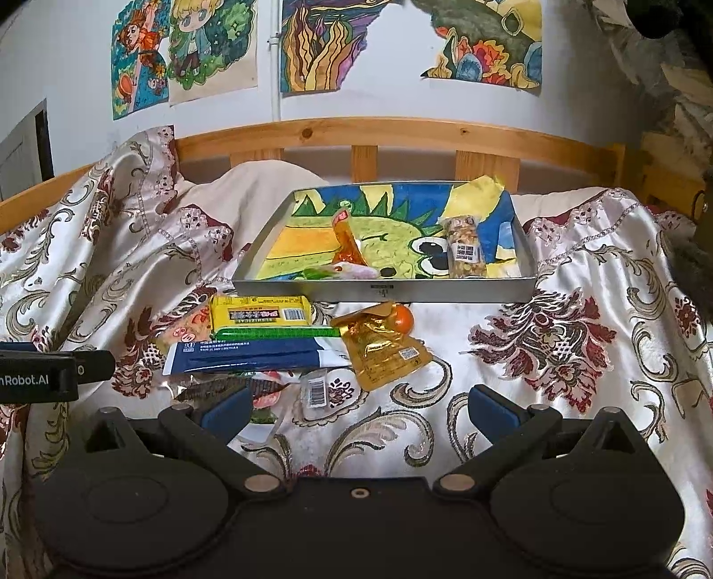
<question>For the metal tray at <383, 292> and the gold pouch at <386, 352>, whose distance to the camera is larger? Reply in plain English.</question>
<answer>My answer is the metal tray.</answer>
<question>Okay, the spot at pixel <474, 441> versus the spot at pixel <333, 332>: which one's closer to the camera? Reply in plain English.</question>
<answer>The spot at pixel <474, 441>, I think.</answer>
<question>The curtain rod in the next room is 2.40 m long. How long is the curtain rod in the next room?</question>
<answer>2.40 m</answer>
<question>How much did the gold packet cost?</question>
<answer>I can't tell its price from the photo.</answer>
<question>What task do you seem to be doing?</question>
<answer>I seem to be sorting or moving packaged items between the patterned cloth and the tray.</answer>
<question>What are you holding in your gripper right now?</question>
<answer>Nothing; it's open and empty.</answer>
